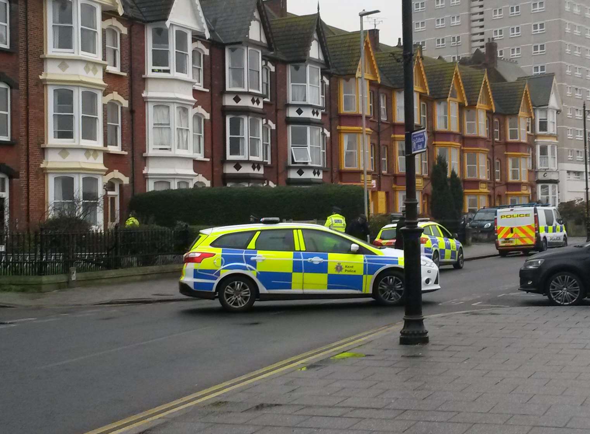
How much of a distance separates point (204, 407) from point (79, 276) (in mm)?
14299

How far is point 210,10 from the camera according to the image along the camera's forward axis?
4062 cm

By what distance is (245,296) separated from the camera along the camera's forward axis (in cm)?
1598

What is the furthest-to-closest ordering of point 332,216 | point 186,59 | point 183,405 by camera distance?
point 186,59
point 332,216
point 183,405

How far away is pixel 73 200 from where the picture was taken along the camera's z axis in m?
28.2

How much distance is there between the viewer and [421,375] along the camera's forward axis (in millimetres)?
8805

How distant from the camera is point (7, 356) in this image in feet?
37.2

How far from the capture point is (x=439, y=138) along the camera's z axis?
58.7m

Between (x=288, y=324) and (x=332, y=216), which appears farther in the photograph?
(x=332, y=216)

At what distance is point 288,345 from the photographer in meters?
11.8

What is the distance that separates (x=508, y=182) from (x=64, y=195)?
46039 mm

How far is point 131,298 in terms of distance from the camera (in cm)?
1930

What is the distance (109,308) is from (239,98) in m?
22.3

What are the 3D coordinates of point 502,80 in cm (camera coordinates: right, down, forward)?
(1889, -1246, 7875)

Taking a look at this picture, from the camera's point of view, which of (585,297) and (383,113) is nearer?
(585,297)

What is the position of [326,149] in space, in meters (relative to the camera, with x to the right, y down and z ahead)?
(1.68, -3.65, 46.59)

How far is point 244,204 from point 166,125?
483cm

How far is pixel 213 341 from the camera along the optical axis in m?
12.3

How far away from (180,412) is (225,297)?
8.28m

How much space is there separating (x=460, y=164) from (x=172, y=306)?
45.9 m

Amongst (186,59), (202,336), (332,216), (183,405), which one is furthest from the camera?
(186,59)

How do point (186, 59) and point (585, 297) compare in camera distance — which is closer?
point (585, 297)

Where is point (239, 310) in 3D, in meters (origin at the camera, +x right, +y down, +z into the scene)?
(-1.03, 1.72, 15.98)
